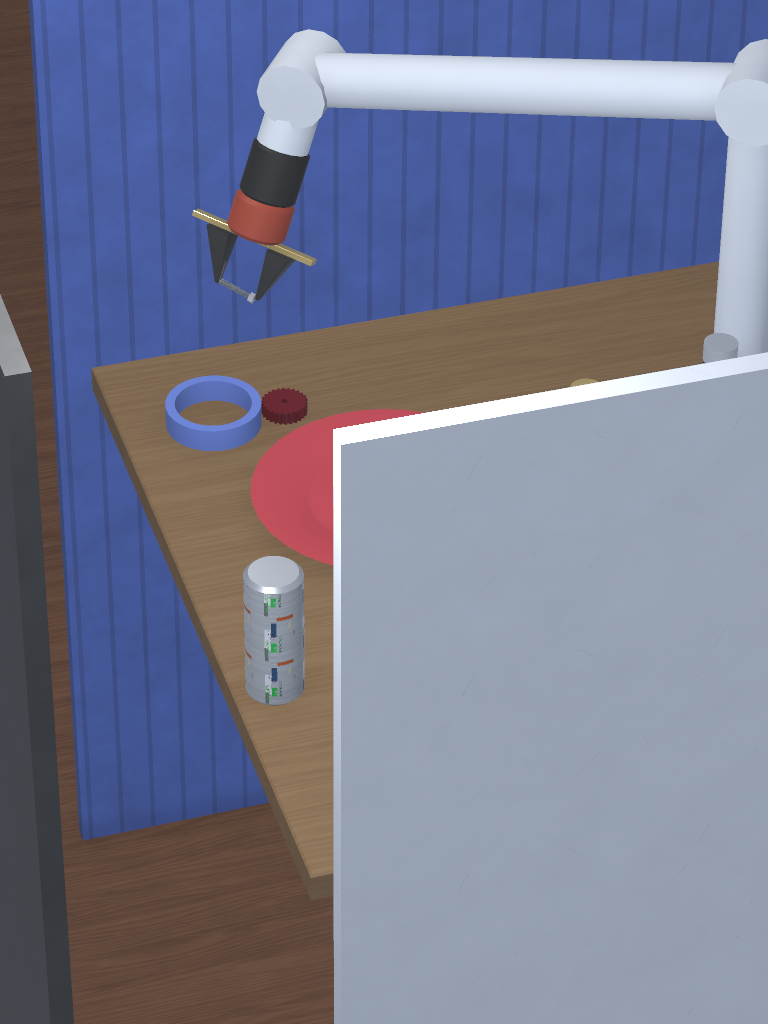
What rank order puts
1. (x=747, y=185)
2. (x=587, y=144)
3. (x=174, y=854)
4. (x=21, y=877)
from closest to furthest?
(x=21, y=877)
(x=747, y=185)
(x=587, y=144)
(x=174, y=854)

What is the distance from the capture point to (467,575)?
2616 mm

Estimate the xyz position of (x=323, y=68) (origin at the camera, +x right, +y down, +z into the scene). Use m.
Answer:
(-0.058, -0.427, 3.348)

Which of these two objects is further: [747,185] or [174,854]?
[174,854]

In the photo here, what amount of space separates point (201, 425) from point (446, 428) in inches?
35.29

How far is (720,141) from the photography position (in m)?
3.764

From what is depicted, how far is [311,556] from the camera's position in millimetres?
3244

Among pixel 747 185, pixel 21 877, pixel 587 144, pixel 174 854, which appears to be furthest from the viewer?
pixel 174 854

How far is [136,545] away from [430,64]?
2.579ft

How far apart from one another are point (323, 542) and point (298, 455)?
0.139 meters

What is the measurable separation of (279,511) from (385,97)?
16.06 inches

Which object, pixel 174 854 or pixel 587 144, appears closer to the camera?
pixel 587 144

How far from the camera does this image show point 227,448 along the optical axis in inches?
133.93

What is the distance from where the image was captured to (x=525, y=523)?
2603mm

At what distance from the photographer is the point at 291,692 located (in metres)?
3.089

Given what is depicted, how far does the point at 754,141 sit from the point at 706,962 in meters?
0.742

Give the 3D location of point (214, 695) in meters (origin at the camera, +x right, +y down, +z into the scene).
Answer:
(-0.195, 0.212, 4.011)

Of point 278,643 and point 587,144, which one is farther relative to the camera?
point 587,144

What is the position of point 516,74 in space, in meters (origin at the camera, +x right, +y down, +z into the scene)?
(0.124, -0.408, 3.244)

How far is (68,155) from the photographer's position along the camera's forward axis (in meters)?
3.524

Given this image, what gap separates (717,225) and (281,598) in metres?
1.009

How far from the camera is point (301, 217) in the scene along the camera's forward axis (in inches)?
143.93

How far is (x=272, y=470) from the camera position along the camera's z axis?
11.005ft
